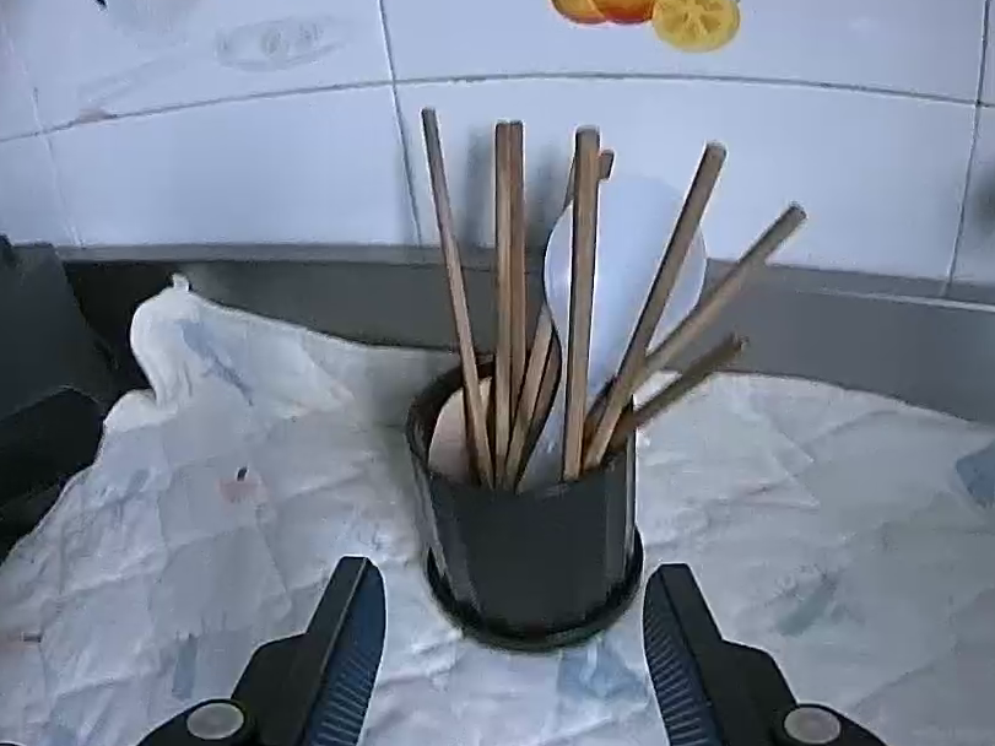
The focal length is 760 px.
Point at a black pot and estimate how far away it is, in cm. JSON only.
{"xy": [536, 568], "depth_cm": 32.7}
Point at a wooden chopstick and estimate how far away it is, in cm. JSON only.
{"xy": [617, 396], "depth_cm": 29.0}
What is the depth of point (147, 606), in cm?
39.9
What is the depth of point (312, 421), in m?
0.526
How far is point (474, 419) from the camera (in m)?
0.373
